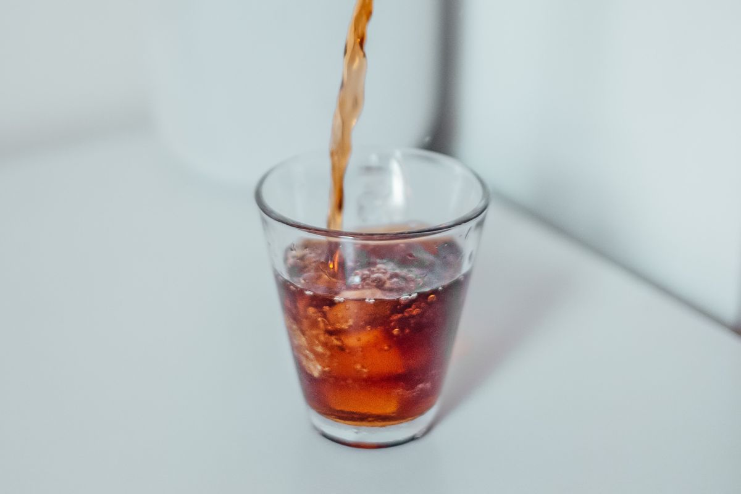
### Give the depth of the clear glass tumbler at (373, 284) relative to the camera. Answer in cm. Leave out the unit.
40.9

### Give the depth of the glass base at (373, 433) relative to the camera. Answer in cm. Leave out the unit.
43.1

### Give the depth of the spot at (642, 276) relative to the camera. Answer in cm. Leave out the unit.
53.3

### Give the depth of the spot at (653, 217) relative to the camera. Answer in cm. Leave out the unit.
51.0

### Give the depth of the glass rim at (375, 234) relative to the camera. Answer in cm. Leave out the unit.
39.0

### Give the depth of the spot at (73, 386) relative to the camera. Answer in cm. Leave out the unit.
46.6

